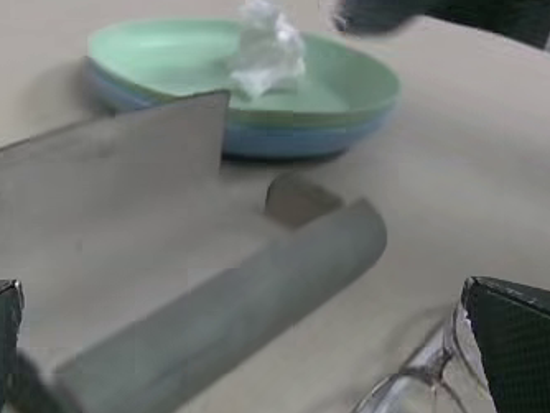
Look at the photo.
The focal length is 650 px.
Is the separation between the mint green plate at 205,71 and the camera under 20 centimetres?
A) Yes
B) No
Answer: B
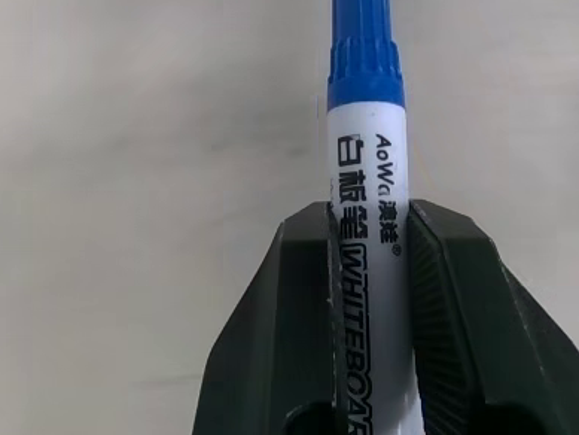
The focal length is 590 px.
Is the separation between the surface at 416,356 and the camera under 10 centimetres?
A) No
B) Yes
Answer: B
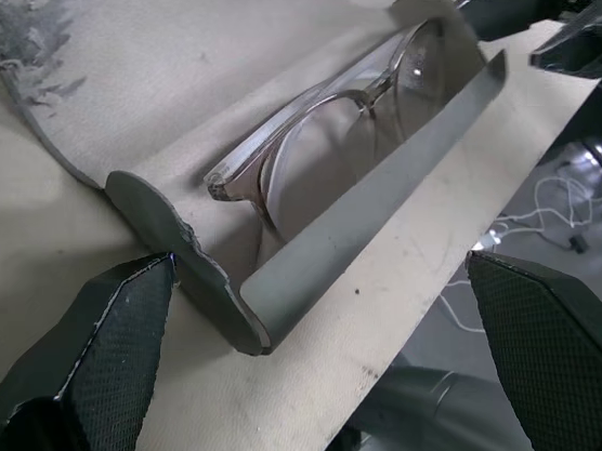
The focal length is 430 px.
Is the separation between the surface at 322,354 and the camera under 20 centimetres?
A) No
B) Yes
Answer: B
